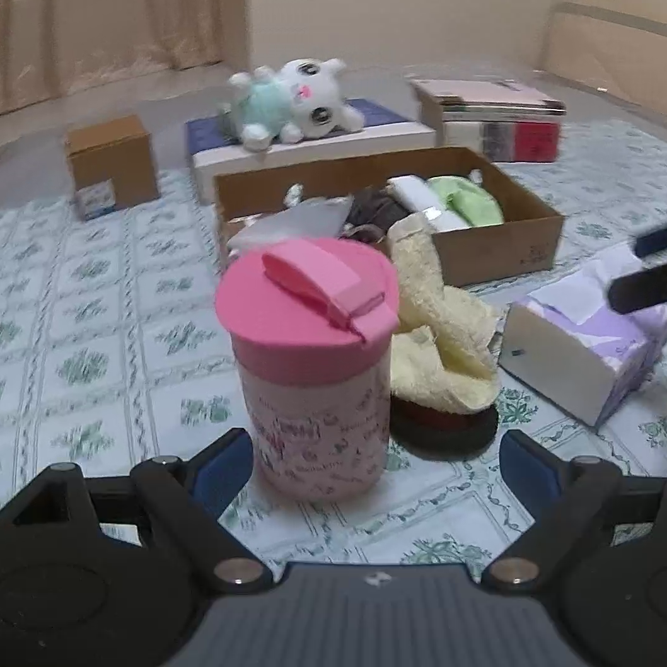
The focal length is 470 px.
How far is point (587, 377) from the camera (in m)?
0.299
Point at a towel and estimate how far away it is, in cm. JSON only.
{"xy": [437, 359], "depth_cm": 31.2}
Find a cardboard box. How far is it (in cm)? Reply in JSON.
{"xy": [111, 162], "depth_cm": 54.0}
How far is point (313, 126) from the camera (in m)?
0.609
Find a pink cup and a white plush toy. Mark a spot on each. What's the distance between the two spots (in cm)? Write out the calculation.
Pink cup: at (307, 313), depth ≈ 20.8 cm
White plush toy: at (296, 103), depth ≈ 58.5 cm
Gap across the image ≈ 30.3 cm
Depth gap = 58.5 − 20.8 = 37.7 cm
Straight-line distance = √(gap across the image² + depth gap²) = √(30.3² + 37.7²) = 48.4 cm
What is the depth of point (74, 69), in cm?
151.1
